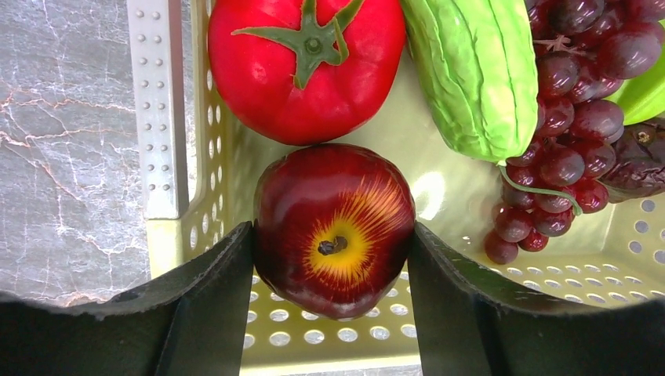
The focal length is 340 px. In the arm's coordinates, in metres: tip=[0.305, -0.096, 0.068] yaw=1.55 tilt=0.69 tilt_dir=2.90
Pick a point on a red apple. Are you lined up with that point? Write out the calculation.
Red apple: at (336, 207)
Where the gripper would land, going straight down: (333, 231)
Gap right in the picture ≈ -0.003 m
Gap up in the picture ≈ 0.019 m
Picture right, in the arm's axes = (cos(yaw), sin(yaw)) = (cos(1.55), sin(1.55)) = (0.021, 1.000)
Picture up, in the arm's axes = (-sin(yaw), cos(yaw)) = (-1.000, 0.021)
Move = gap right × picture right + gap up × picture up = -0.003 × (0.021, 1.000) + 0.019 × (-1.000, 0.021) = (-0.019, -0.003) m
Goal = tip + move = (0.305, -0.096) + (-0.019, -0.003) = (0.286, -0.099) m
Distance to move = √((-0.019)² + (-0.003)²) = 0.019 m
Lined up (within 0.02 m)? 0.019 < 0.02, so yes
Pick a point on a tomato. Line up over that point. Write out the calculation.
Tomato: at (303, 102)
Where the gripper would land, going straight down: (333, 231)
Gap right in the picture ≈ -0.012 m
Gap up in the picture ≈ 0.055 m
Picture right, in the arm's axes = (cos(yaw), sin(yaw)) = (cos(1.55), sin(1.55)) = (0.021, 1.000)
Picture up, in the arm's axes = (-sin(yaw), cos(yaw)) = (-1.000, 0.021)
Move = gap right × picture right + gap up × picture up = -0.012 × (0.021, 1.000) + 0.055 × (-1.000, 0.021) = (-0.055, -0.011) m
Goal = tip + move = (0.305, -0.096) + (-0.055, -0.011) = (0.250, -0.107) m
Distance to move = √((-0.055)² + (-0.011)²) = 0.056 m
Lined up already (within 0.02 m)? 0.056 ≥ 0.02, so no
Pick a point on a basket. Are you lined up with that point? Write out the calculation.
Basket: at (599, 266)
Where the gripper would land, going straight down: (333, 231)
Gap right in the picture ≈ 0.189 m
Gap up in the picture ≈ -0.051 m
Picture right, in the arm's axes = (cos(yaw), sin(yaw)) = (cos(1.55), sin(1.55)) = (0.021, 1.000)
Picture up, in the arm's axes = (-sin(yaw), cos(yaw)) = (-1.000, 0.021)
Move = gap right × picture right + gap up × picture up = 0.189 × (0.021, 1.000) + (-0.051) × (-1.000, 0.021) = (0.055, 0.188) m
Goal = tip + move = (0.305, -0.096) + (0.055, 0.188) = (0.360, 0.092) m
Distance to move = √(0.055² + 0.188²) = 0.196 m
Lined up (within 0.02 m)? 0.196 ≥ 0.02, so no
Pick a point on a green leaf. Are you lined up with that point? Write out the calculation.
Green leaf: at (638, 97)
Where the gripper would land, going straight down: (333, 231)
Gap right in the picture ≈ 0.168 m
Gap up in the picture ≈ 0.059 m
Picture right, in the arm's axes = (cos(yaw), sin(yaw)) = (cos(1.55), sin(1.55)) = (0.021, 1.000)
Picture up, in the arm's axes = (-sin(yaw), cos(yaw)) = (-1.000, 0.021)
Move = gap right × picture right + gap up × picture up = 0.168 × (0.021, 1.000) + 0.059 × (-1.000, 0.021) = (-0.055, 0.169) m
Goal = tip + move = (0.305, -0.096) + (-0.055, 0.169) = (0.250, 0.073) m
Distance to move = √((-0.055)² + 0.169²) = 0.178 m
Lined up (within 0.02 m)? 0.178 ≥ 0.02, so no
